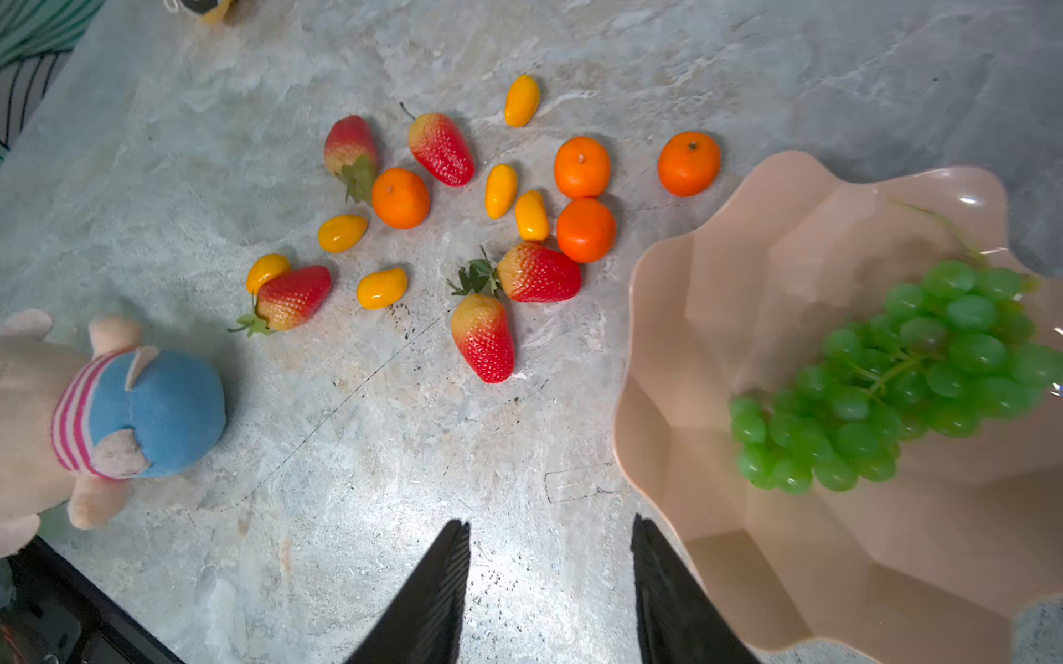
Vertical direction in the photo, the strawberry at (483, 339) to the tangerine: up.
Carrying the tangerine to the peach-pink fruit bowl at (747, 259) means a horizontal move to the right in the frame.
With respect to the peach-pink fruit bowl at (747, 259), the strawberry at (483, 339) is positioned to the left in the frame.
